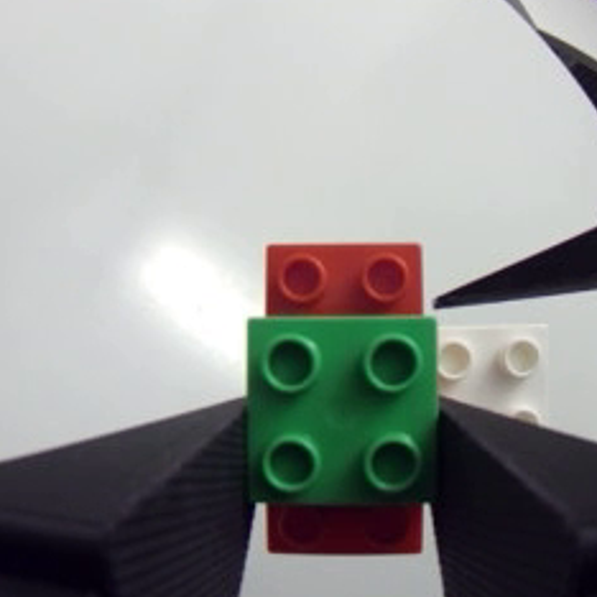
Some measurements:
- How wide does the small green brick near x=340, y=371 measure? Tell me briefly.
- roughly 3.2 cm
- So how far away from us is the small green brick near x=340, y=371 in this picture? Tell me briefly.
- It's about 9.8 cm away.
